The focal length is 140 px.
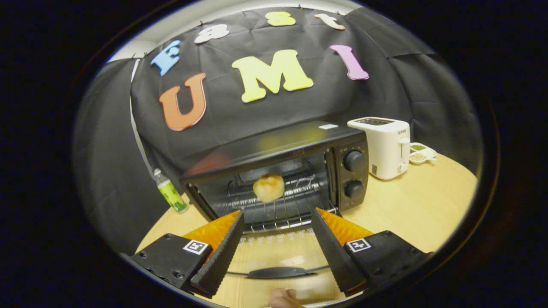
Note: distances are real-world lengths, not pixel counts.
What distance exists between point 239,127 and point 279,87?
0.904 ft

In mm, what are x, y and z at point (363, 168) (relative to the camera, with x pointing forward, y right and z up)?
(204, 145, -17)

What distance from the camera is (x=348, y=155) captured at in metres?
0.192

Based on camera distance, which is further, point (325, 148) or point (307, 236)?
point (307, 236)

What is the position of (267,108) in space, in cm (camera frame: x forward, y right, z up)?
(57.2, -4.2, 25.4)

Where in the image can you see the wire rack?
[282,205]

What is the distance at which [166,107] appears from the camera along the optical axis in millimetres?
532

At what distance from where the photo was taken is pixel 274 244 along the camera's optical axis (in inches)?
9.02

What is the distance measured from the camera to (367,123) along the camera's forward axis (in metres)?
0.346

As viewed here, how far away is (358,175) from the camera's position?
0.209 m

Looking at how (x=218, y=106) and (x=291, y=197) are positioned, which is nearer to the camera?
(x=291, y=197)

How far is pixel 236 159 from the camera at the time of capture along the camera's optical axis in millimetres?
210

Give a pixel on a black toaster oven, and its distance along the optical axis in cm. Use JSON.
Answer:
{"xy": [342, 147], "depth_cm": 19.0}

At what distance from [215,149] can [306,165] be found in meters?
0.425

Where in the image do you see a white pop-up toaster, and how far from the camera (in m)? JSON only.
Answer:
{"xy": [385, 147], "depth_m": 0.263}

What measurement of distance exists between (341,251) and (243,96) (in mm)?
665

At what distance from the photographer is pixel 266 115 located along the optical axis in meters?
0.576

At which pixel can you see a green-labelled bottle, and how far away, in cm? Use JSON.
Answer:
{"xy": [170, 192], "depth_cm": 36.7}

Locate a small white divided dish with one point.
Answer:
(421, 153)

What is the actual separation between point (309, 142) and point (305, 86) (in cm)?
51.4

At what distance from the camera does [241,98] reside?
0.564m

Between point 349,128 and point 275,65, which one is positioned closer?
point 349,128
